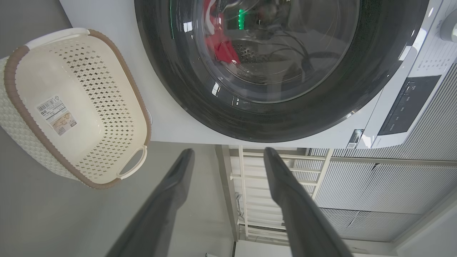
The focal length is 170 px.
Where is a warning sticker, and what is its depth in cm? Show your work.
Position in the image: (53, 110)
Edge pixels: (46, 100), (68, 130)
Size in the image = sqrt((68 - 46)^2 + (130 - 100)^2) = 37 px
Physical size: about 8.0 cm
Distance = focal length * physical size / size in the image = 170 * 8.0 / 37 = 36.8 cm
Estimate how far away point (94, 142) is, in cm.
48.0
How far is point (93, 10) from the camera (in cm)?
36.6
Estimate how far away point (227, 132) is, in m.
0.464
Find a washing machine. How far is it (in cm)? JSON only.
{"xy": [289, 73], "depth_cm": 42.1}
